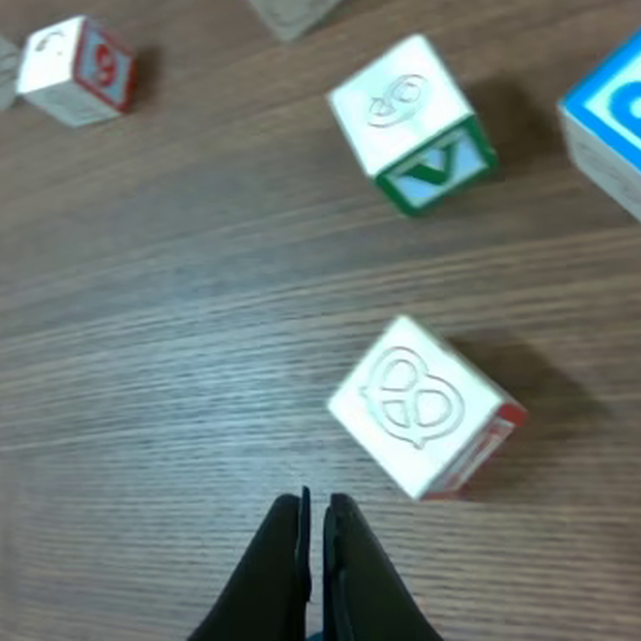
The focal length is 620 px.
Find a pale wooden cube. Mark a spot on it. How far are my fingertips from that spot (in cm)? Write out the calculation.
Where the fingertips would meet: at (314, 523), depth ≈ 9.5 cm
Pale wooden cube: at (429, 418), depth ≈ 13.5 cm
Forward = object depth - fingertip depth = 13.5 - 9.5 = 4.0 cm
Right of the fingertips ≈ 2.5 cm
Down from the fingertips ≈ -0.8 cm
Distance = sqrt(forward^2 + right^2 + down^2) = sqrt(4.0^2 + 2.5^2 + (-0.8)^2) = 4.8 cm
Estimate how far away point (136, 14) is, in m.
0.28
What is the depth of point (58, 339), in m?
0.24
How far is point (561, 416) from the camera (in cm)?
15.3
